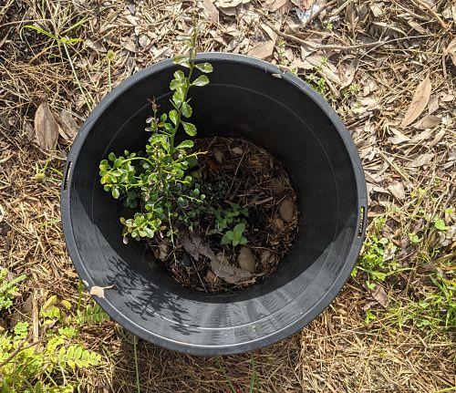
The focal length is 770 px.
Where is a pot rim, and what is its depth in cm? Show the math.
Location: (298, 320)
Edge pixels: (63, 178), (364, 232)
Apparent size = sqrt((364 - 63)^2 + (232 - 178)^2) = 306 px
Real size ≈ 33.9 cm
Depth = focal length * real size / apparent size = 770 * 33.9 / 306 = 85.3 cm
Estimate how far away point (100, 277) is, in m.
0.88
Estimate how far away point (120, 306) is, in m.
0.88
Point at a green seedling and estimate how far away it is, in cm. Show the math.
Location: (161, 161)
Edge pixels: (139, 238), (196, 26)
Apparent size = sqrt((196 - 139)^2 + (238 - 26)^2) = 220 px
Real size ≈ 25.4 cm
Depth = focal length * real size / apparent size = 770 * 25.4 / 220 = 88.9 cm
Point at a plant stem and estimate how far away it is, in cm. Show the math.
Location: (187, 85)
Edge pixels: (171, 153), (195, 25)
Apparent size = sqrt((195 - 171)^2 + (153 - 25)^2) = 130 px
Real size ≈ 13.8 cm
Depth = focal length * real size / apparent size = 770 * 13.8 / 130 = 81.7 cm
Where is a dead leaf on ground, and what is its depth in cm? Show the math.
Location: (206, 251)
Edge pixels: (178, 232), (242, 281)
Apparent size = sqrt((242 - 178)^2 + (281 - 232)^2) = 81 px
Real size ≈ 10.9 cm
Depth = focal length * real size / apparent size = 770 * 10.9 / 81 = 103.6 cm
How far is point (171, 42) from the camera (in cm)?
107.7
